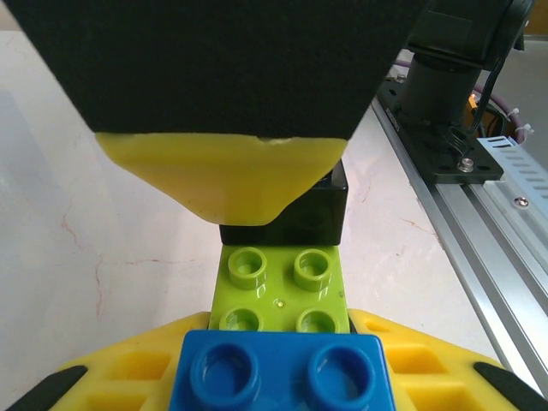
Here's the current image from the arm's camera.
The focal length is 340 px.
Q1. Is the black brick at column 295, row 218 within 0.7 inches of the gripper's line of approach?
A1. nope

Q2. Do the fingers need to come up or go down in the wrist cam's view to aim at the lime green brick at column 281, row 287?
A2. up

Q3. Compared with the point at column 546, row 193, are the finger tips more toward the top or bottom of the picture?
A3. bottom

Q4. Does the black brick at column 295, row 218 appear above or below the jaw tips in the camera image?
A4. above

